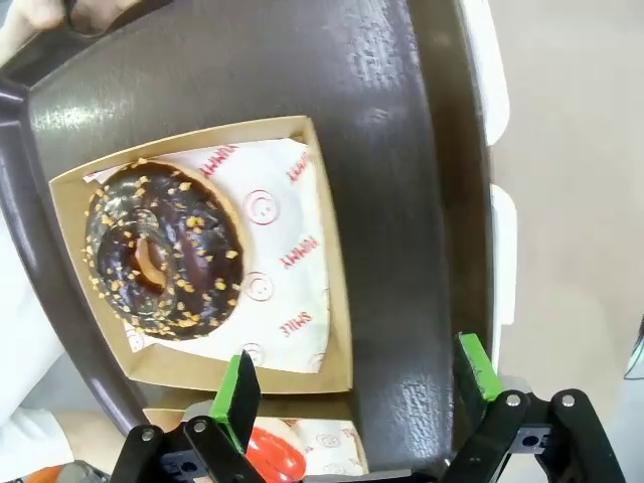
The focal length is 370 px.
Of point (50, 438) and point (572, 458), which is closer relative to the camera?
point (572, 458)

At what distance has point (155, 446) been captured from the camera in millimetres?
86

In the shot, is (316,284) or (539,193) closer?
(316,284)

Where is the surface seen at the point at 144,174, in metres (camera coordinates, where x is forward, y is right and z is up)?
(0.142, -0.075, 0.031)

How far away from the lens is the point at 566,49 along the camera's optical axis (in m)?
0.290

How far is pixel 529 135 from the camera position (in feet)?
1.102

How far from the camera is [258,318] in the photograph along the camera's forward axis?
16.6cm

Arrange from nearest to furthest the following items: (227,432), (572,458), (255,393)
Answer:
(572,458)
(227,432)
(255,393)

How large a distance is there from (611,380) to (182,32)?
2.348 ft

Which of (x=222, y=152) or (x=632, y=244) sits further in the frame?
(x=632, y=244)

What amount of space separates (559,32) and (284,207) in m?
0.375

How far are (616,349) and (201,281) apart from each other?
0.603 metres

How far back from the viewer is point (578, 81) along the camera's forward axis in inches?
11.84

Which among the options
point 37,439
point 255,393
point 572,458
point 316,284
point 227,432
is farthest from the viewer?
point 37,439

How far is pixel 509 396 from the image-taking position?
0.091m

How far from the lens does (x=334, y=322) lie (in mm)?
160

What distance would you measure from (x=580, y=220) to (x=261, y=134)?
15.97 inches

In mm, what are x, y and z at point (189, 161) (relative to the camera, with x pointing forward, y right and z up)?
(143, -55, 35)

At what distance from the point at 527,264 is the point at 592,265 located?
0.101m

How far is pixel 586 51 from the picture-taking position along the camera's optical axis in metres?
0.285

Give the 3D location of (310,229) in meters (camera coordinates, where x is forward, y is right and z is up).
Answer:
(0.147, -0.004, 0.007)

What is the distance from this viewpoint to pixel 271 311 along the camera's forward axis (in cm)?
16.4

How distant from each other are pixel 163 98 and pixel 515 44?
344 millimetres
